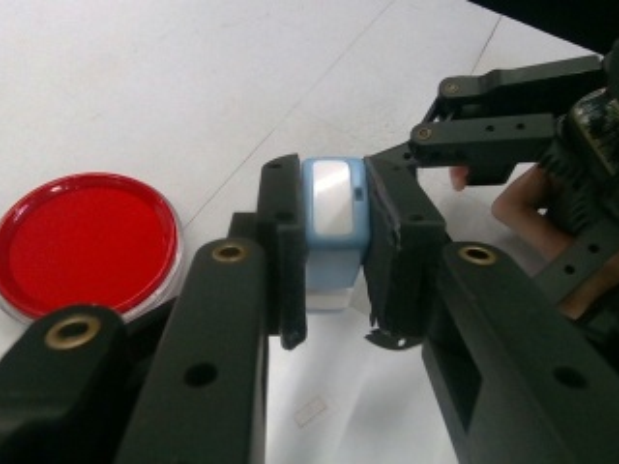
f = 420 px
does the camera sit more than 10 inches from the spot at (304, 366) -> no
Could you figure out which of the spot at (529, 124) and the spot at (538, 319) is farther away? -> the spot at (529, 124)
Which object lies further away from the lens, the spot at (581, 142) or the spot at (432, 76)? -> the spot at (432, 76)
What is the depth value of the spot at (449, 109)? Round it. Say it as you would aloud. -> six inches
